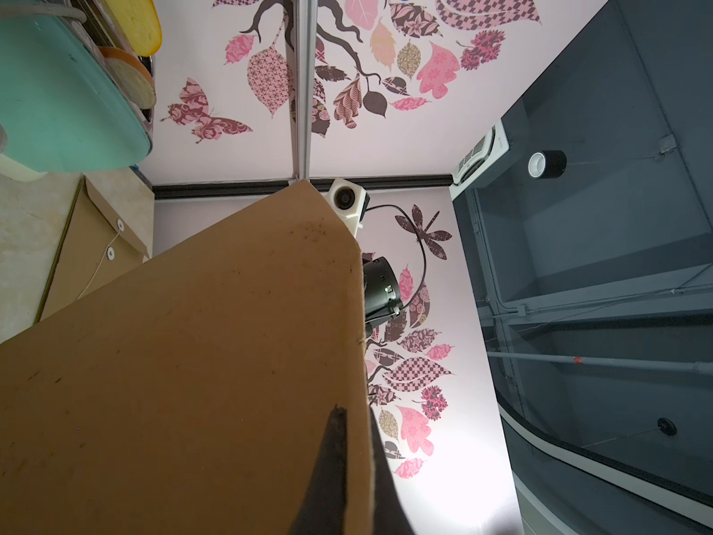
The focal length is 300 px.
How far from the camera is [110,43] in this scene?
295 millimetres

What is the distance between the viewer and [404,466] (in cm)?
82.9

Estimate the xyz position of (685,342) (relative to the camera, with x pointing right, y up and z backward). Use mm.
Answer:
(2148, -455, -2049)

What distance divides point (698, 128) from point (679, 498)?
1.96 meters

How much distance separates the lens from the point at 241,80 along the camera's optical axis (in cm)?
56.9

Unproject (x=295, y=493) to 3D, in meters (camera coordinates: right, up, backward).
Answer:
(-0.018, -0.062, -0.089)

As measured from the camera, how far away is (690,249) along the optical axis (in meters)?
1.99

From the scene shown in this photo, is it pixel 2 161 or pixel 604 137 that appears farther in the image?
pixel 604 137

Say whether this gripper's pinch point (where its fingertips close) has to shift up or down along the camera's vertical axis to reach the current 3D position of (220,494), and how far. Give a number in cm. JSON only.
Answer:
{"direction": "down", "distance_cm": 2.0}

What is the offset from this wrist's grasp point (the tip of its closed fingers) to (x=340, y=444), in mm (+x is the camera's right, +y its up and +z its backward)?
(-1, 5, 19)

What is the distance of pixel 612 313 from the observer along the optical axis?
7.060 feet

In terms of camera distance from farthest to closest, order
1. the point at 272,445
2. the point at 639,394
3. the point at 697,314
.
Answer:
the point at 639,394 → the point at 697,314 → the point at 272,445

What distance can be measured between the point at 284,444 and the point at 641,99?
3127 millimetres

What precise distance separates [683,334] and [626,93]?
1.63 m

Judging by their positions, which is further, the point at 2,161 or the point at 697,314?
the point at 697,314

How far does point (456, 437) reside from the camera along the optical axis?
2.841 ft

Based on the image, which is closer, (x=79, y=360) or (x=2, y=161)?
(x=79, y=360)

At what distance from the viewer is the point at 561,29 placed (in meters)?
0.55

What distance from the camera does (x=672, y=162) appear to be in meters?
2.03

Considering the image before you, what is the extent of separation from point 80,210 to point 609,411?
137.33 inches

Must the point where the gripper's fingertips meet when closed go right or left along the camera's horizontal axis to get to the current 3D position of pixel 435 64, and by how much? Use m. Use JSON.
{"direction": "right", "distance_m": 0.160}

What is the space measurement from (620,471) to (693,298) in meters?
0.96

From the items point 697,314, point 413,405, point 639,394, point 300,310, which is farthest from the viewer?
point 639,394

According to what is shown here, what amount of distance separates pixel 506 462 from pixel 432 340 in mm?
362

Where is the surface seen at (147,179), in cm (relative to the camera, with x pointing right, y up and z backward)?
(-58.3, 23.0, -80.4)

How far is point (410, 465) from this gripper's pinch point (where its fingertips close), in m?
0.88

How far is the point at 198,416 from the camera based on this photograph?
11.2cm
